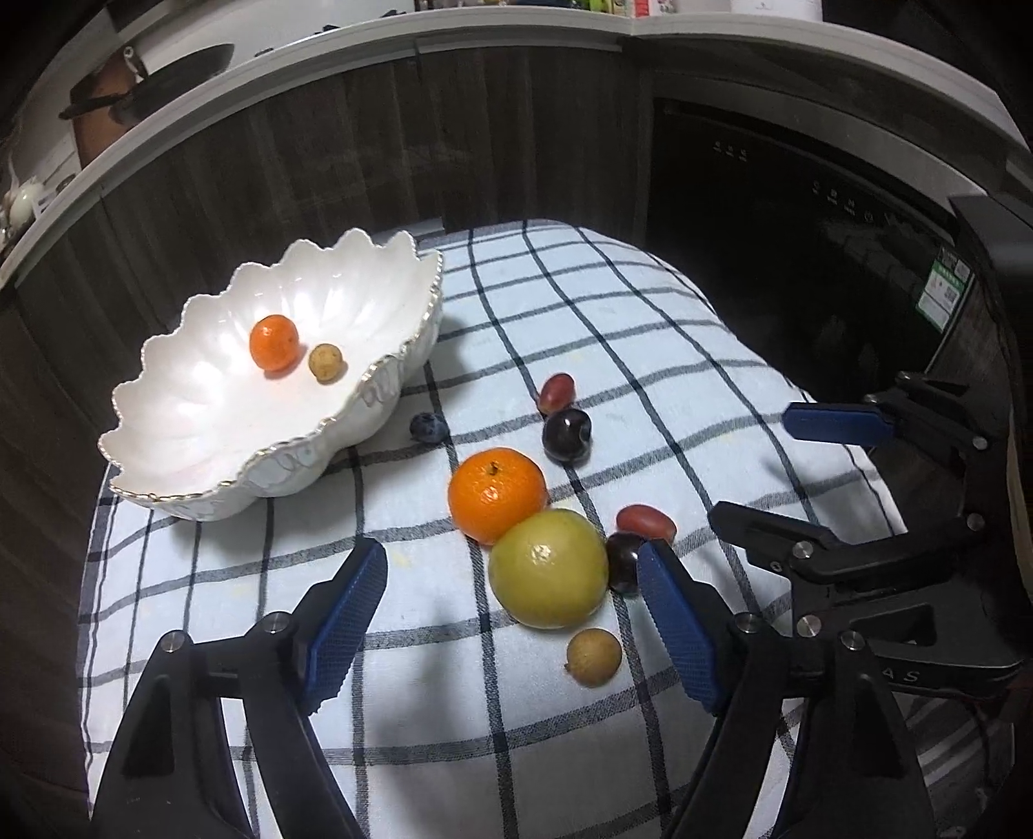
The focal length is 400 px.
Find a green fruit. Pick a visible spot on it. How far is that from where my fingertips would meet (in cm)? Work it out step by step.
Where the fingertips would meet: pixel (511, 543), depth ≈ 13.1 cm
Green fruit: pixel (547, 569), depth ≈ 13.3 cm
Ahead = object depth − fingertip depth = 13.3 − 13.1 = 0.2 cm
Right of the fingertips ≈ 1.2 cm
Down from the fingertips ≈ 1.0 cm
Distance = √(ahead² + right² + down²) = √(0.2² + 1.2² + 1.0²) = 1.6 cm
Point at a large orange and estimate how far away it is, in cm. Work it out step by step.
Pixel: (496, 488)
Opposite edges: (453, 520), (534, 463)
Apparent size = √((534 − 453)² + (520 − 463)²) = 99 px
Real size ≈ 4.4 cm
Distance from the camera = focal length × real size / apparent size = 400 × 4.4 / 99 = 17.8 cm
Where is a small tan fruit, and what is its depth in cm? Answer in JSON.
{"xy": [593, 654], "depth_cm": 13.0}
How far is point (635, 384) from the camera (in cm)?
24.1
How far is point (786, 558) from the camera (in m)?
0.096
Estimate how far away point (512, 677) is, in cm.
14.2
